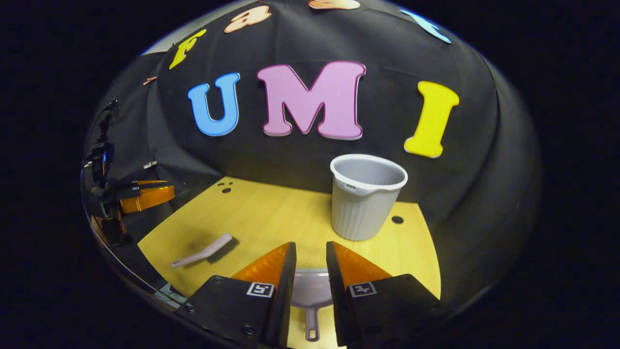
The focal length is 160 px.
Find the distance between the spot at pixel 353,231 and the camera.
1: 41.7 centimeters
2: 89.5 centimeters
1

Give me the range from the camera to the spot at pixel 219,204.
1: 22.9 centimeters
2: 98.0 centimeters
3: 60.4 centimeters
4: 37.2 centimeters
3

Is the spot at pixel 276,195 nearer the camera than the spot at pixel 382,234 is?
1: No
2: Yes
1

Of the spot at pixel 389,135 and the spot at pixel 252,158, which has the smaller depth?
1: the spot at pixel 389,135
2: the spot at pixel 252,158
1

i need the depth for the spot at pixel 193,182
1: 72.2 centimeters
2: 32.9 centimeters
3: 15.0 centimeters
1

